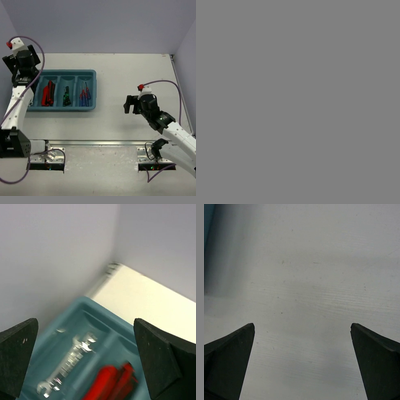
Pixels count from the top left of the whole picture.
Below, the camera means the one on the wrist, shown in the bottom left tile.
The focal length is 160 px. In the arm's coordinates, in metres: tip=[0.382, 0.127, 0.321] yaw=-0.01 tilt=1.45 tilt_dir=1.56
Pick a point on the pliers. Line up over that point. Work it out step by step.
Pliers: pixel (112, 383)
Where the gripper would land: (88, 370)
Offset right in the picture ≈ 0.056 m
Offset up in the picture ≈ -0.025 m
Picture right, in the arm's axes = (cos(yaw), sin(yaw)) = (cos(-0.01), sin(-0.01)) = (1.000, -0.010)
Picture up, in the arm's axes = (-sin(yaw), cos(yaw)) = (0.010, 1.000)
Move = offset right × picture right + offset up × picture up = 0.056 × (1.000, -0.010) + (-0.025) × (0.010, 1.000) = (0.056, -0.026) m
Goal = tip + move = (0.382, 0.127) + (0.056, -0.026) = (0.438, 0.101) m
Length of the move = √(0.056² + (-0.026)²) = 0.062 m
Lined up before the move (within 0.02 m)? 0.062 ≥ 0.02, so no
